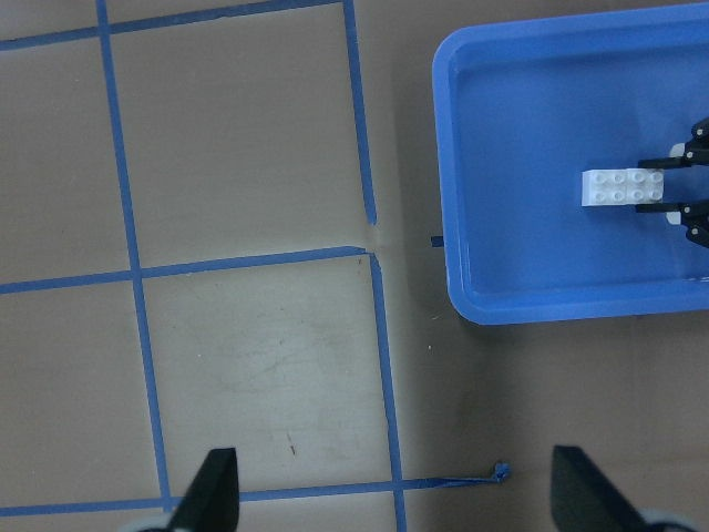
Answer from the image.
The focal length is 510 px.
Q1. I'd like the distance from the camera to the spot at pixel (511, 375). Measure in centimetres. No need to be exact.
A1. 50 cm

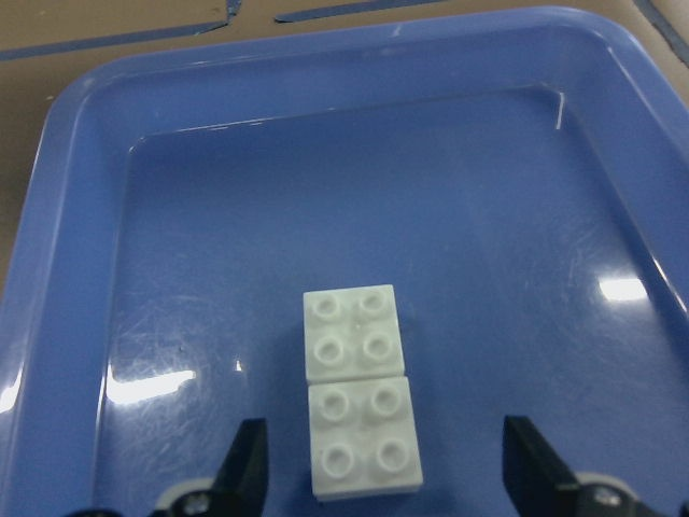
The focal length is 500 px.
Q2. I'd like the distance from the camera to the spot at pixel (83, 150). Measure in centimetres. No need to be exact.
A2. 21 cm

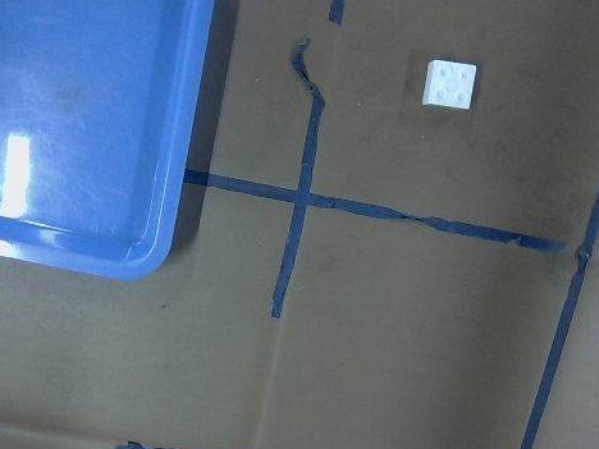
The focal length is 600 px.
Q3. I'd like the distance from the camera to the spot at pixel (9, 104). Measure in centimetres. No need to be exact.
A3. 46 cm

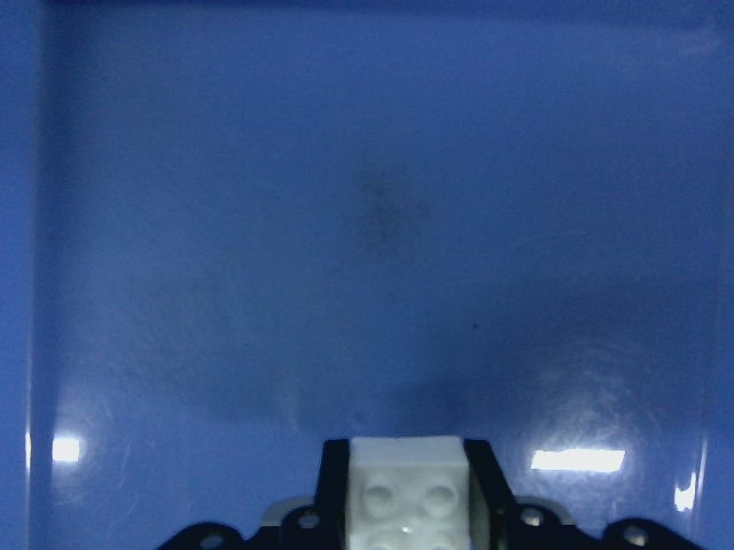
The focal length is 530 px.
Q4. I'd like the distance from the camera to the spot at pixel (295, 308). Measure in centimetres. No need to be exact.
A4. 17 cm

